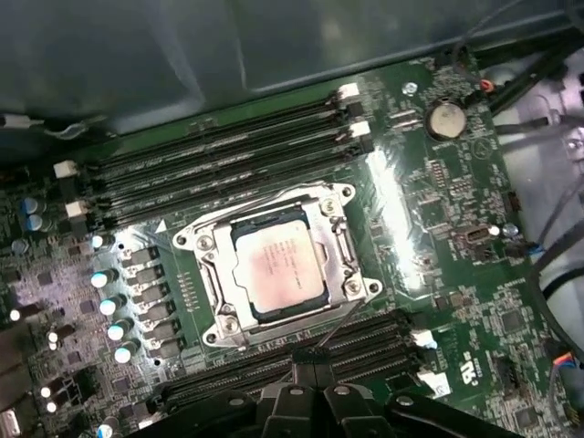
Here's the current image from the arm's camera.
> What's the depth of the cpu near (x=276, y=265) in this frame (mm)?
roughly 192 millimetres
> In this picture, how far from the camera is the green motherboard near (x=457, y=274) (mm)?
roughly 209 millimetres
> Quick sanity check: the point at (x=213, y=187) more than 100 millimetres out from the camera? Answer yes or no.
yes
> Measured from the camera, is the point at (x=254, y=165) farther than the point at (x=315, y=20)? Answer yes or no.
yes
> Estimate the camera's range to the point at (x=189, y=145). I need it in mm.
roughly 194 millimetres
